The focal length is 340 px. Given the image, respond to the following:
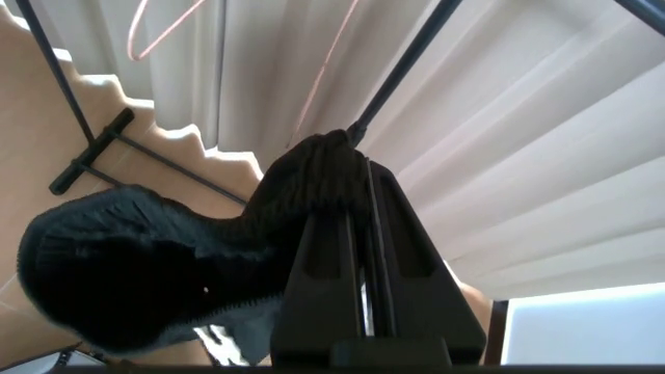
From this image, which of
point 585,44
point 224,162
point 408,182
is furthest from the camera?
point 224,162

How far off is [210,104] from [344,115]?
45.3 centimetres

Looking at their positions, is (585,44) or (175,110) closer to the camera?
(585,44)

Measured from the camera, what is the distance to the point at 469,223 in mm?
1151

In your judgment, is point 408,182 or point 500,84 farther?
point 408,182

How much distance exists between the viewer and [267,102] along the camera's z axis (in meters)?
1.05

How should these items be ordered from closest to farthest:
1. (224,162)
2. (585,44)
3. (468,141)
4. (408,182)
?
(585,44)
(468,141)
(408,182)
(224,162)

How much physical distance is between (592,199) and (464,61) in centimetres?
50.1

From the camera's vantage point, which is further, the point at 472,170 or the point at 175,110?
the point at 175,110

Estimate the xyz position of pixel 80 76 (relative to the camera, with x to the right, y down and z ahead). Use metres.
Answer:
(-0.983, -0.438, 1.322)

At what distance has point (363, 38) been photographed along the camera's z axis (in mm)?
768

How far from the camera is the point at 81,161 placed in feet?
3.91

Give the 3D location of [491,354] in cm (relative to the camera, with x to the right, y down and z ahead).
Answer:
(67.3, 69.6, 140.3)

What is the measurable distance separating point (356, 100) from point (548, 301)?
108.7 cm

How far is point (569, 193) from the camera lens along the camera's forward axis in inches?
33.79

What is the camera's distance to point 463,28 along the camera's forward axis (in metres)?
0.66

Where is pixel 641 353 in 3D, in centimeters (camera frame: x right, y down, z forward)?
(86.7, 46.3, 93.8)

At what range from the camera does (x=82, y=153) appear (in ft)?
3.98

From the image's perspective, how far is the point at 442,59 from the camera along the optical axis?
0.74m

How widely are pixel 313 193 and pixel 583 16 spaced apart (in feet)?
2.20

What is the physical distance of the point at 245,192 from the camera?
1363 mm

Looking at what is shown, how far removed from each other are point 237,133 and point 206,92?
0.21 metres

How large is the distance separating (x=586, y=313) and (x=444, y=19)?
120.8cm
